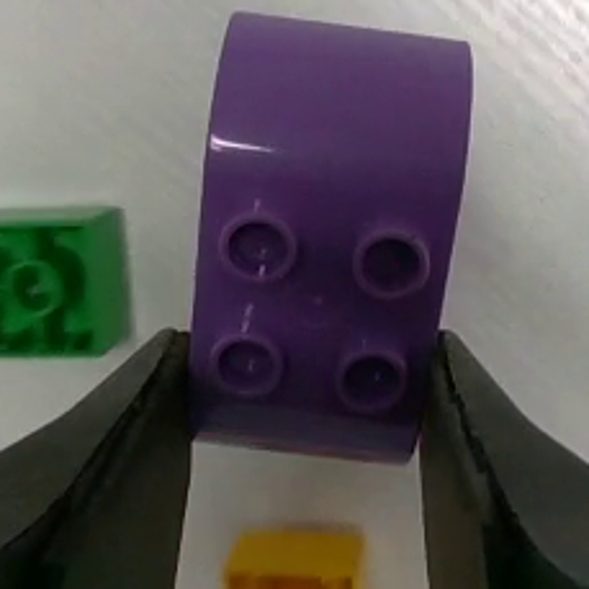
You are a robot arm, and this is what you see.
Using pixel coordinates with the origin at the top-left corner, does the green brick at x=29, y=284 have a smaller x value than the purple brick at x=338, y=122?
Yes
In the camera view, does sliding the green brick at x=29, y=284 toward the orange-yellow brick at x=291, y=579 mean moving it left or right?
Right
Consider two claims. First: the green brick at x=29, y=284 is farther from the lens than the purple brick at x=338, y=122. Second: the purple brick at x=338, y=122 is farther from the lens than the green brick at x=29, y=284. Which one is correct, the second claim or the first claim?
The first claim
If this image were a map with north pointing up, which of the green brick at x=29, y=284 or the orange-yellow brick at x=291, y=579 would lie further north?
The green brick
